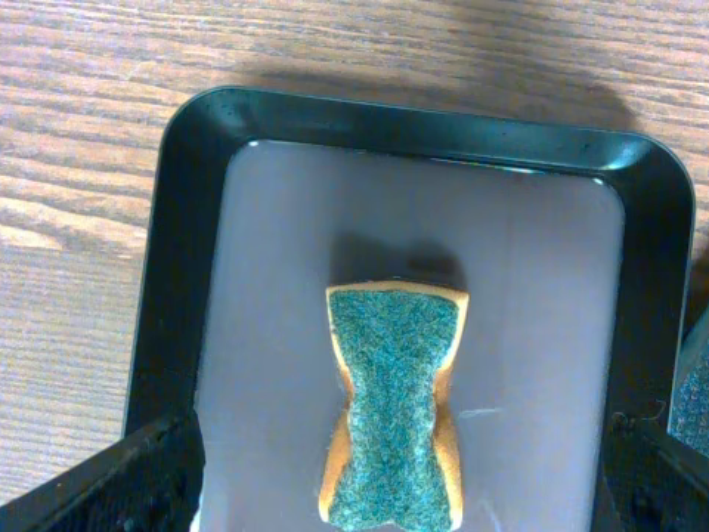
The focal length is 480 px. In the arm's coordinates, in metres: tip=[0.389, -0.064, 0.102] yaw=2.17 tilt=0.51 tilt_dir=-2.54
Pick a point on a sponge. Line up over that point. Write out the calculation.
Sponge: at (392, 482)
Where the gripper would land: (402, 372)
Offset right in the picture ≈ -0.003 m
Offset up in the picture ≈ -0.039 m
Picture right, in the arm's axes = (cos(yaw), sin(yaw)) = (cos(2.17), sin(2.17)) = (-0.564, 0.826)
Picture up, in the arm's axes = (-sin(yaw), cos(yaw)) = (-0.826, -0.564)
Move = offset right · picture right + offset up · picture up = -0.003 · (-0.564, 0.826) + (-0.039) · (-0.826, -0.564) = (0.034, 0.020) m
New position = tip + move = (0.389, -0.064) + (0.034, 0.020) = (0.423, -0.044) m
Length of the move = √(0.034² + 0.020²) = 0.039 m
Lined up before moving (within 0.02 m)? 0.039 ≥ 0.02, so no
